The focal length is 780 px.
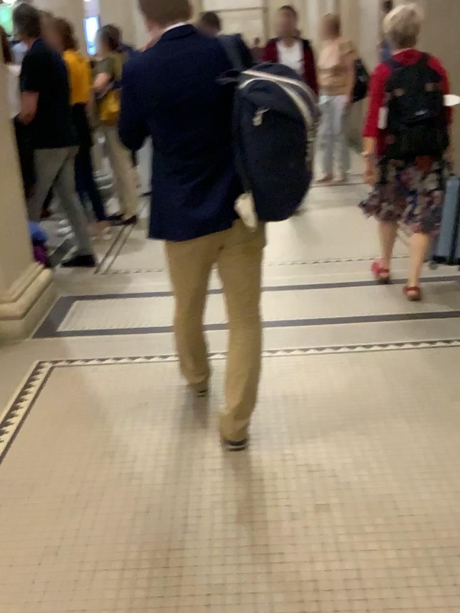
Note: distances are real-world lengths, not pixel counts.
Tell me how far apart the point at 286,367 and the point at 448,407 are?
0.83 meters

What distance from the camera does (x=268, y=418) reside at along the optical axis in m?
3.23

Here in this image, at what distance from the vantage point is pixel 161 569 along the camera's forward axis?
231 cm

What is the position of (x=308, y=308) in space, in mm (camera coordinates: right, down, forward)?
(457, 10, 4564)

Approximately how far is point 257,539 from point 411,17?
3.19m

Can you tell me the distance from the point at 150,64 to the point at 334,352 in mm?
1749

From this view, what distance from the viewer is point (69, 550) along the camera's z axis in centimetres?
242

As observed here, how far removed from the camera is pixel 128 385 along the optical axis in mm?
3678

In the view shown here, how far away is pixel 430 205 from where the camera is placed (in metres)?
4.55

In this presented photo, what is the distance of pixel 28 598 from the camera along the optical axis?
87.0 inches

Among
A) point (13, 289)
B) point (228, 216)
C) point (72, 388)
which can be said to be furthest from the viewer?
point (13, 289)

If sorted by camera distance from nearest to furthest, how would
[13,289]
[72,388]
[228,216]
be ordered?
[228,216]
[72,388]
[13,289]

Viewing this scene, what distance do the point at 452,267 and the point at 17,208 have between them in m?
2.66

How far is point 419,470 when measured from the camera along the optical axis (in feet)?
9.12

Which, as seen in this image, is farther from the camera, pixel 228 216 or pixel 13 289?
pixel 13 289

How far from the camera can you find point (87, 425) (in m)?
3.27

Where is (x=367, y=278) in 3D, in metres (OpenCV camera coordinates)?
(0.87, -0.18, 5.01)

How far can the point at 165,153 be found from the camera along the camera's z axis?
282 centimetres

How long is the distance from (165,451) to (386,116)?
92.6 inches

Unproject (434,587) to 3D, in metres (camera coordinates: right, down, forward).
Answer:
(0.57, 0.79, 2.16)

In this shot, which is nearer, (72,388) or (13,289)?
(72,388)

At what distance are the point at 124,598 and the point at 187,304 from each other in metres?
1.26
